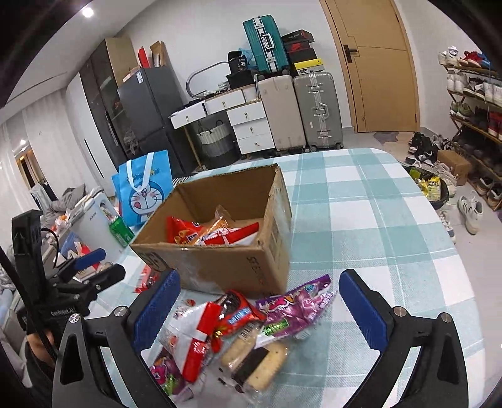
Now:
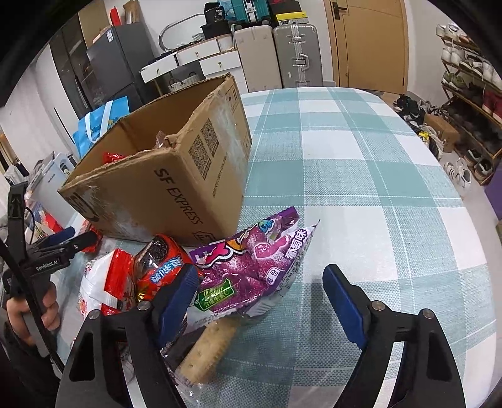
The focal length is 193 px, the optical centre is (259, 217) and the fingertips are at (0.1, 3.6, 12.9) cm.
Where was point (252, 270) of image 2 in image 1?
[300, 313]
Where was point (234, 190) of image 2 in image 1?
[286, 260]
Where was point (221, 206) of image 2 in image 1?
[280, 274]
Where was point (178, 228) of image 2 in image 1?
[246, 287]
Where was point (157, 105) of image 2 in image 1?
[213, 181]
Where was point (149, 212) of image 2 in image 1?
[229, 276]
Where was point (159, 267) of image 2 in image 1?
[234, 313]
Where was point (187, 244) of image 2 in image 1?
[250, 298]
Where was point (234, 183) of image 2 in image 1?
[286, 255]
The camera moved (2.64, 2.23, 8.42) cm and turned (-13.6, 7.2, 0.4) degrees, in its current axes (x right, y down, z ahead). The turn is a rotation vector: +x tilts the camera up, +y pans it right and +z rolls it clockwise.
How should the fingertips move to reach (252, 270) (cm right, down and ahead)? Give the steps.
In image 1: (300, 313)
Lens distortion: too large to triangulate
Estimated depth ~ 10.1 cm
Right of the camera = (x - centre x) * depth / focal length = (252 - 259) * 10.1 / 193 = -0.4 cm
Down from the camera = (y - centre y) * depth / focal length = (270 - 217) * 10.1 / 193 = 2.8 cm
Offset = (right, down, depth) - fingertips = (-0.4, 2.8, 10.1) - (0.1, 3.6, 12.9) = (-0.5, -0.8, -2.8) cm
Is that point where the fingertips would close? maybe
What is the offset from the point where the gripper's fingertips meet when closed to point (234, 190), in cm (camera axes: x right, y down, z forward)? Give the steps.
In image 1: (286, 260)
Lens distortion: small
Without the rotation = (286, 260) rotated by (13.6, -7.2, -0.4) degrees = (261, 213)
Parallax in x = 261 - 234 = 27 px
Pixels from centre = 261 - 259 = 2 px
Depth = (focal length * move right - pixels from centre * move ahead) / parallax = (193 * 2.64 - 2 * 8.42) / 27 = (509.52 - 16.84) / 27 = 492.68 / 27 = 18.2 cm
Right of the camera = (x - centre x) * depth / focal length = (234 - 259) * 18.2 / 193 = -2.4 cm
Down from the camera = (y - centre y) * depth / focal length = (190 - 217) * 18.2 / 193 = -2.5 cm
Offset = (right, down, depth) - fingertips = (-2.4, -2.5, 18.2) - (0.1, 3.6, 12.9) = (-2.5, -6.1, 5.3) cm
Is that point where the fingertips would close? no
